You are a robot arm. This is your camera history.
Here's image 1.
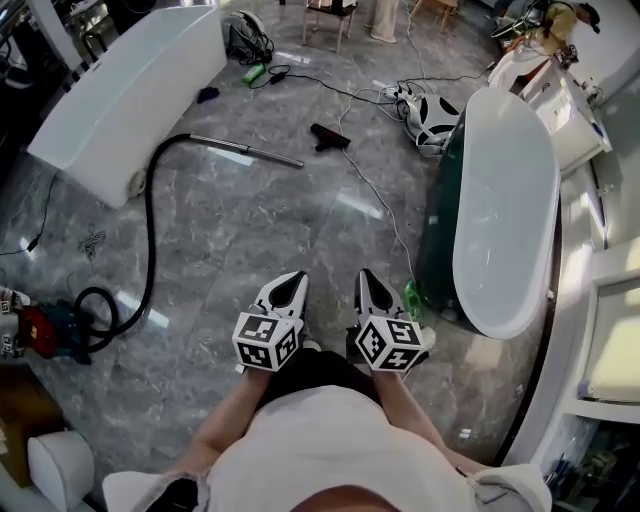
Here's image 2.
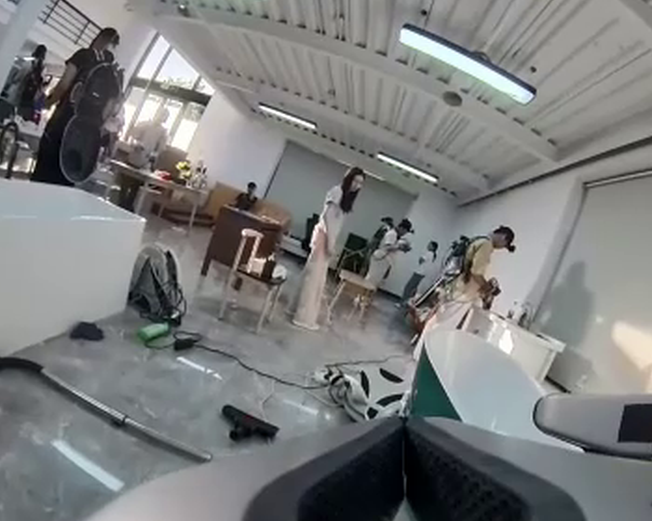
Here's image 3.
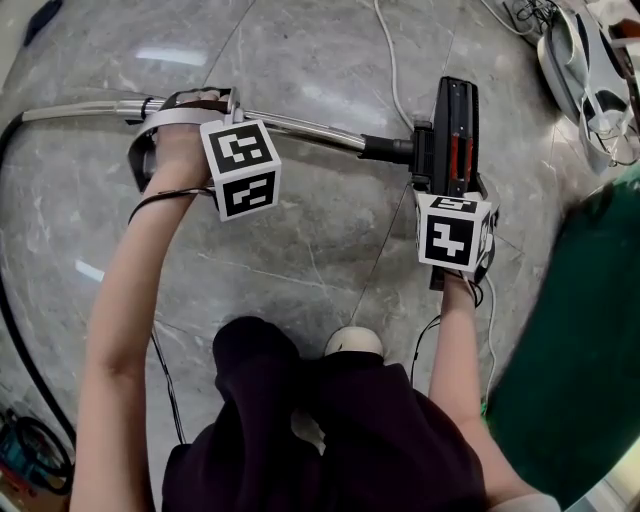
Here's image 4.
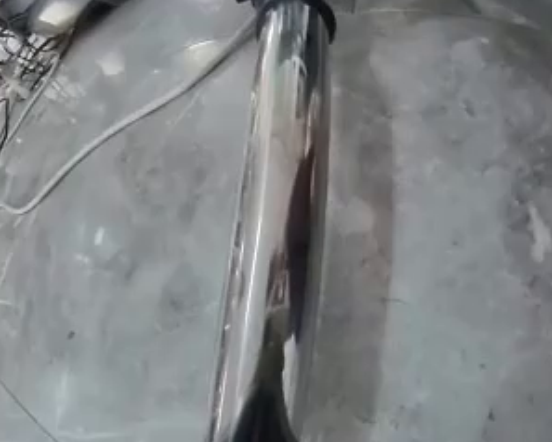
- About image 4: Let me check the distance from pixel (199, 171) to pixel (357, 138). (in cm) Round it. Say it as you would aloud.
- ten centimetres
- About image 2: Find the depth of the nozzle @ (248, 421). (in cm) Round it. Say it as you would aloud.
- one hundred fourteen centimetres
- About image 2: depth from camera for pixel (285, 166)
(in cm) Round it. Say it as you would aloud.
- five hundred three centimetres
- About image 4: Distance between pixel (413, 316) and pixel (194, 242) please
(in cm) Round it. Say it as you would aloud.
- thirteen centimetres
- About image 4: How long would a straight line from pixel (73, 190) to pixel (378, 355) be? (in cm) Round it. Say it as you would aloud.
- thirty-one centimetres
